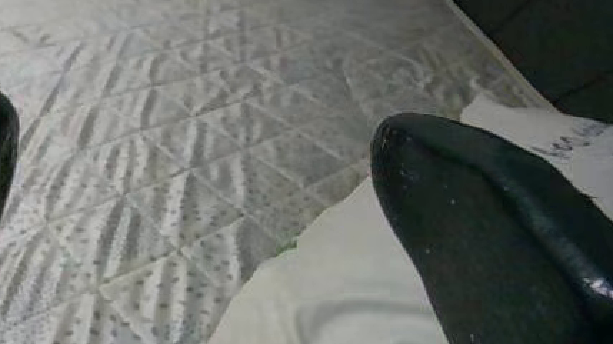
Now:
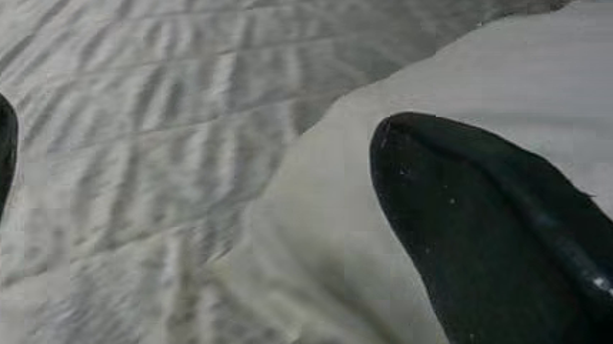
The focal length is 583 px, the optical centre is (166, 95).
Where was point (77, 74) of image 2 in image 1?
[46, 220]
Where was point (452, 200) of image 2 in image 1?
on the gripper
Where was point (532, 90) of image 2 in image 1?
[405, 273]
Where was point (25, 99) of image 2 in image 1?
[0, 257]
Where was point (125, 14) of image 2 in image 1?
[86, 140]
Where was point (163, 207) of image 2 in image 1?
out of view
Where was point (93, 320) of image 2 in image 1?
out of view
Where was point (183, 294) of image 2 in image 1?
out of view
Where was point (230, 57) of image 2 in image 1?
[183, 178]
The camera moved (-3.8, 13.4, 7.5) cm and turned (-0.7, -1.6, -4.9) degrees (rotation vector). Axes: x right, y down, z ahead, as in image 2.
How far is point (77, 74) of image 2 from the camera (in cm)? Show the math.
Same point in image 1: (46, 220)
Lens distortion: small
Without the rotation = (46, 220) rotated by (0.7, 1.6, 4.9) degrees = (53, 202)
Disparity in y = 202 − 74 = 128 px
Pixels from centre = 202 − 95 = 107 px
Depth = (focal length × move down − pixels from centre × move ahead) ÷ disparity = (583 × 13.4 − 107 × 7.5) ÷ 128 = (7812.2 − 802.5) ÷ 128 = 7009.7 ÷ 128 = 54.8 cm
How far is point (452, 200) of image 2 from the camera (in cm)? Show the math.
Same point in image 1: it moves with the camera, so can't triangulate
Depth ≈ 8.0 cm
